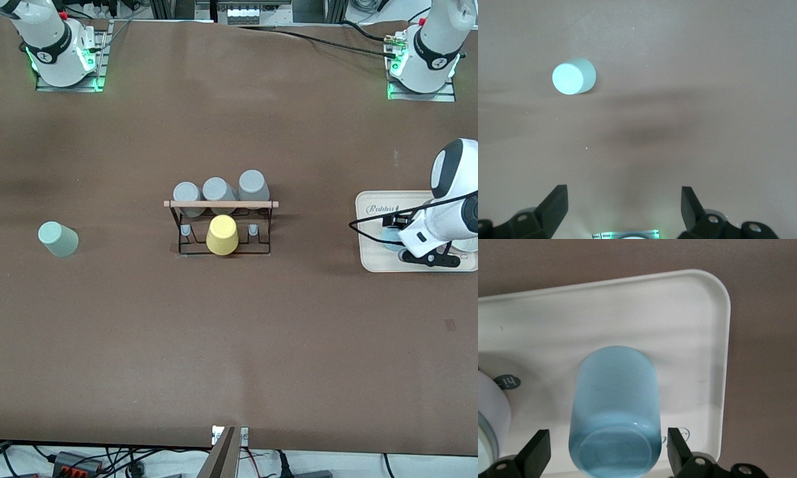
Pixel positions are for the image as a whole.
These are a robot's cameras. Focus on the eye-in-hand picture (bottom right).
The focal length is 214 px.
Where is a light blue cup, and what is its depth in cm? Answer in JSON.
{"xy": [614, 413], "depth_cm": 11.9}
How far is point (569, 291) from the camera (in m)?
0.168
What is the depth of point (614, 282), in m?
0.165
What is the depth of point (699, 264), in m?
0.163
